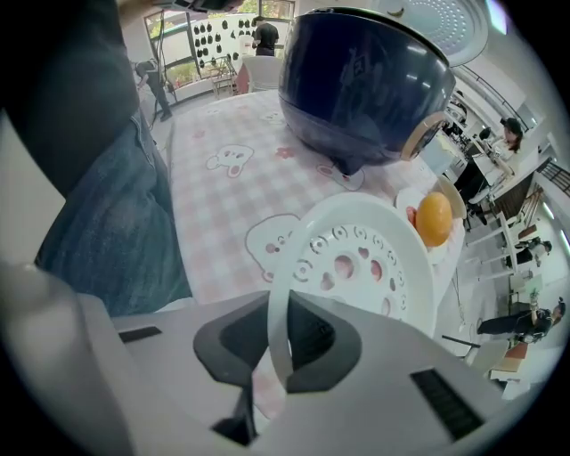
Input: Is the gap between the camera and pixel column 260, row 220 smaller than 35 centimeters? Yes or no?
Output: yes
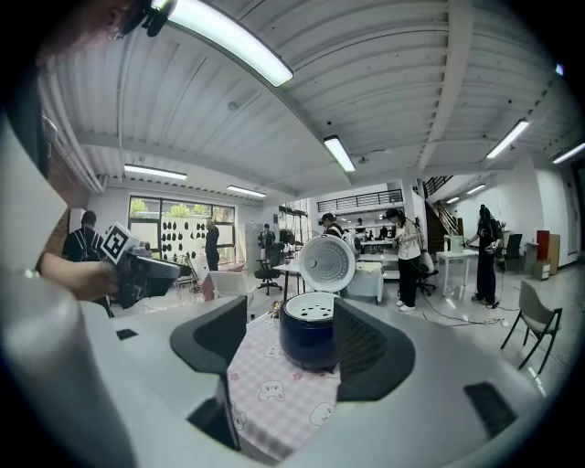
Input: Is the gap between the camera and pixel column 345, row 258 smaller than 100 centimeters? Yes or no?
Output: yes
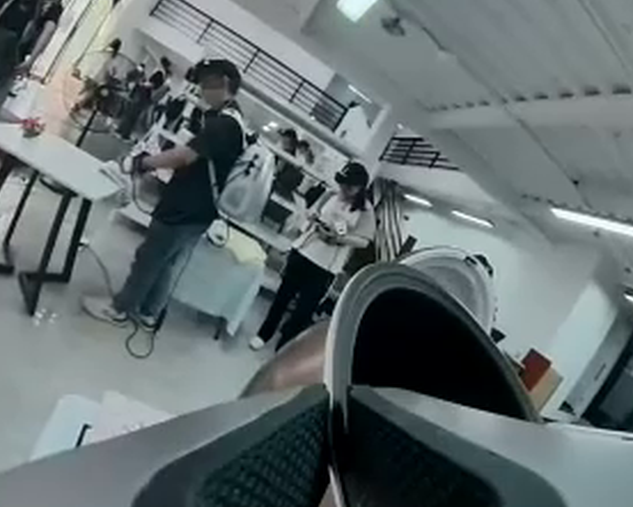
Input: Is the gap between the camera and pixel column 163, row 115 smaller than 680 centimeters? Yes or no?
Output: yes
